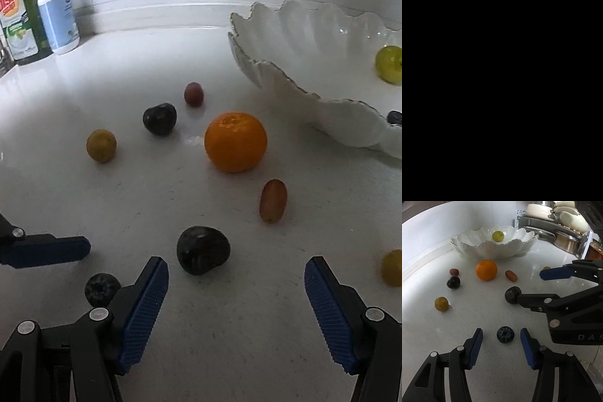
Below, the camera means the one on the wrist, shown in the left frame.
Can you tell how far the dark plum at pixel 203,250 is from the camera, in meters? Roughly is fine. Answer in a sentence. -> The dark plum at pixel 203,250 appears at a camera distance of 0.14 meters.
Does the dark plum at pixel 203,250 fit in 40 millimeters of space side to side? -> yes
